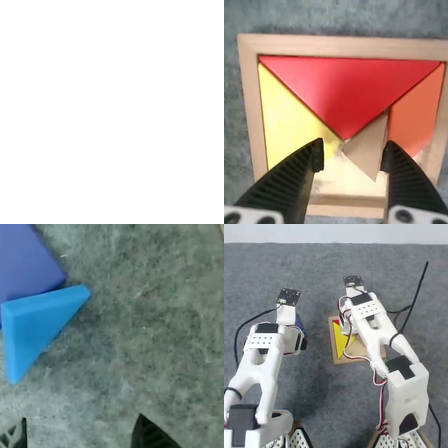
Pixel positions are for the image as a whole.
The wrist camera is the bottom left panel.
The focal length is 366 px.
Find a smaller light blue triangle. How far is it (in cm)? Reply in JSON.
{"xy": [34, 327], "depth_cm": 13.7}
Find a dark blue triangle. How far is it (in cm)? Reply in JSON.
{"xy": [5, 270], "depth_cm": 13.8}
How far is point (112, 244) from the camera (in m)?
0.15
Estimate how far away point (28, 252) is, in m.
0.14
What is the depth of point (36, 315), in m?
0.13
